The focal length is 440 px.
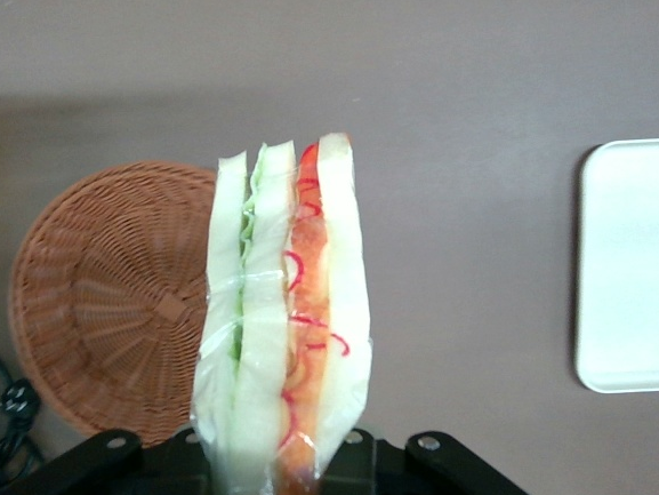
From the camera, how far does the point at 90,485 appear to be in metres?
0.090

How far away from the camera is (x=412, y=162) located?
0.454 meters

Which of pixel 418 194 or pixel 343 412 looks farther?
pixel 418 194

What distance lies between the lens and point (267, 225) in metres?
0.126

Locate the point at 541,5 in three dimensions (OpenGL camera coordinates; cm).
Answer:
(20.5, 23.4, -43.5)

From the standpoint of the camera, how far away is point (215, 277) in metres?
0.122

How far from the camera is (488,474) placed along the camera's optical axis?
0.090 m

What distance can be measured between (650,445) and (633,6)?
461mm

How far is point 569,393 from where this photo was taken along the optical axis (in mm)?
486

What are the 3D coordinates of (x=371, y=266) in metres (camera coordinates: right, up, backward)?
(0.044, -0.021, -0.468)

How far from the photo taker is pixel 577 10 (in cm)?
43.6

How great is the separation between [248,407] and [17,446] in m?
0.532

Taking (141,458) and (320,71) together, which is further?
(320,71)

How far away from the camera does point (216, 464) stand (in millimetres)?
96

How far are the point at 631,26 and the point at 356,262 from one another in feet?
1.570

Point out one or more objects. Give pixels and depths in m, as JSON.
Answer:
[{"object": "sandwich", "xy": [284, 343], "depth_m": 0.107}, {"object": "basket", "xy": [113, 302], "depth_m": 0.454}]

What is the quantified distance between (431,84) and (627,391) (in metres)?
0.394

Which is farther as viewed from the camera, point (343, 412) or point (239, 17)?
point (239, 17)
